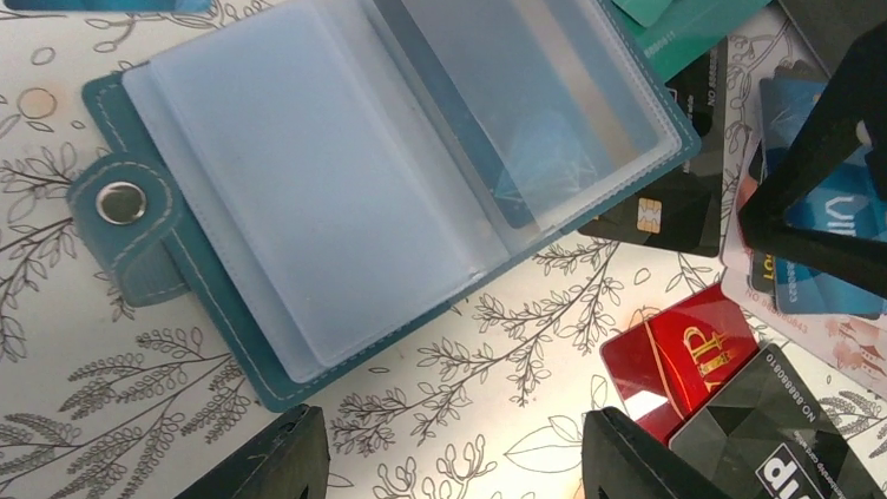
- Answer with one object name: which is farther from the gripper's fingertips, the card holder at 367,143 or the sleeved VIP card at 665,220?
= sleeved VIP card
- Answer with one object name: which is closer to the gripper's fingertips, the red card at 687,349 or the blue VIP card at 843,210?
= red card
